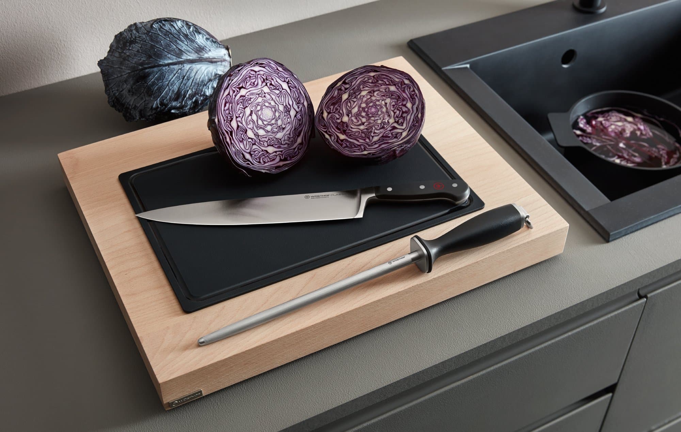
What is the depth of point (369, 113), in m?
0.805
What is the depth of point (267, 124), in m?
0.792
